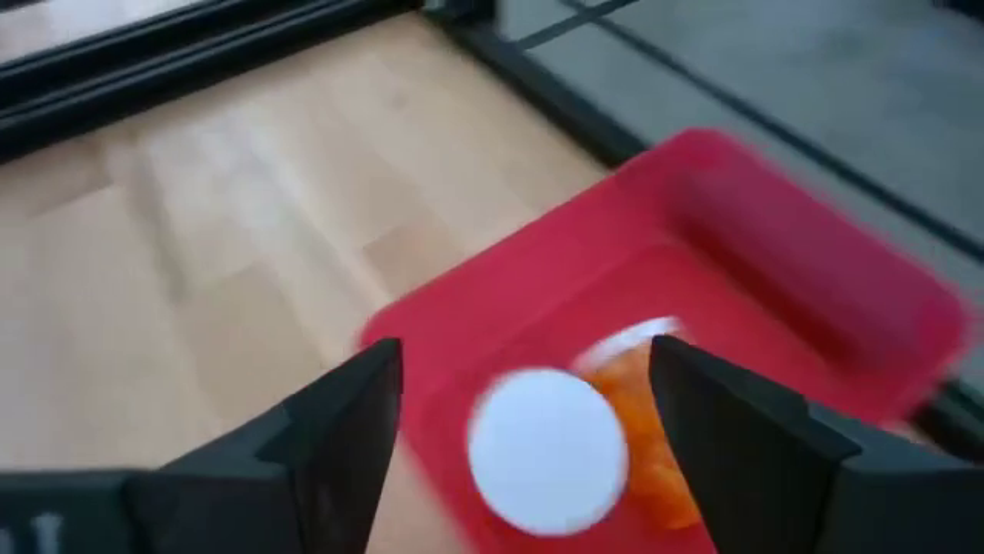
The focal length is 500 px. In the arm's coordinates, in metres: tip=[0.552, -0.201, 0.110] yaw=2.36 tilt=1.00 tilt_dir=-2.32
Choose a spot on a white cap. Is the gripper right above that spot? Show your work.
White cap: pixel (548, 447)
Going straight down, the gripper lands at: (534, 438)
Offset right in the picture ≈ 0.004 m
Offset up in the picture ≈ -0.003 m
Picture right, in the arm's axes = (cos(yaw), sin(yaw)) = (cos(2.36), sin(2.36)) = (-0.710, 0.704)
Picture up, in the arm's axes = (-sin(yaw), cos(yaw)) = (-0.704, -0.710)
Move = offset right * picture right + offset up * picture up = 0.004 * (-0.710, 0.704) + (-0.003) * (-0.704, -0.710) = (-0.001, 0.005) m
Goal = tip + move = (0.552, -0.201) + (-0.001, 0.005) = (0.551, -0.196) m
Distance to move = sqrt((-0.001)^2 + 0.005^2) = 0.005 m
Lined up (within 0.02 m)? 0.005 < 0.02, so yes
